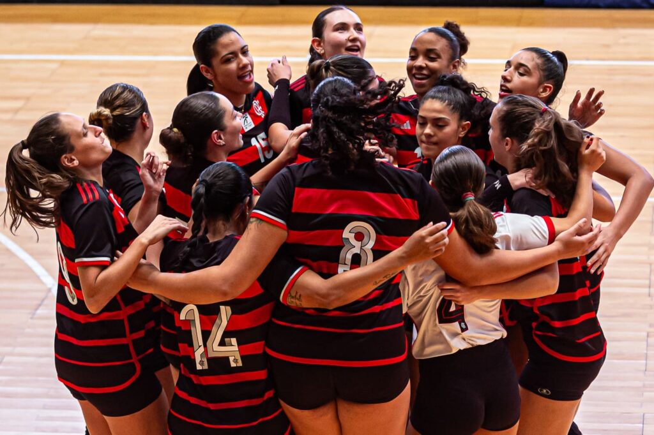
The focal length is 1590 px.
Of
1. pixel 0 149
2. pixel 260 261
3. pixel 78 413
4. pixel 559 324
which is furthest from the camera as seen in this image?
pixel 0 149

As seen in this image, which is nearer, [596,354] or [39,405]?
[596,354]

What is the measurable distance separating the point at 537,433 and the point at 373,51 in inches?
515

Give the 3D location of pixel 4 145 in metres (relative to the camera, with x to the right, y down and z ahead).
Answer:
(-3.19, -0.72, 15.77)

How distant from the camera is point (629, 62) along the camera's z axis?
61.1 ft

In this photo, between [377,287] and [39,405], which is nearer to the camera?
[377,287]

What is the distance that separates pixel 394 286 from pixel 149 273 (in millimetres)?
862

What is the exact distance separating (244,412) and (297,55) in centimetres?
1384

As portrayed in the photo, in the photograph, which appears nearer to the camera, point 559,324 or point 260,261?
point 260,261

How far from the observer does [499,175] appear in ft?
22.8

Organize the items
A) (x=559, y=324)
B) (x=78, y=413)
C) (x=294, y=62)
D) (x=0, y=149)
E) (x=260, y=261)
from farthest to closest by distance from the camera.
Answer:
(x=294, y=62) > (x=0, y=149) > (x=78, y=413) > (x=559, y=324) > (x=260, y=261)

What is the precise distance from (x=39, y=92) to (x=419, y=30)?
5.05 metres

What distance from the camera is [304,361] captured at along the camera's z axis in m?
5.46

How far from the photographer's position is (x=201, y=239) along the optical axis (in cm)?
553

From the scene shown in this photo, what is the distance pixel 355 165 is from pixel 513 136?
3.87 ft

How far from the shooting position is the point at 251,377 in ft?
18.3

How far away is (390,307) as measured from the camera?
5555mm

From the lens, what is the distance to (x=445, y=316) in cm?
586

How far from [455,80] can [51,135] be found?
2263 millimetres

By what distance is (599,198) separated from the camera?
6.66 metres

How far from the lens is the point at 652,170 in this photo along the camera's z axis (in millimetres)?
14125

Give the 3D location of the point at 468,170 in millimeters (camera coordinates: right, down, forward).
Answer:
(502, -167, 5648)

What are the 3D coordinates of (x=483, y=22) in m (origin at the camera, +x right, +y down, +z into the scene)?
(2.05, -2.57, 20.89)
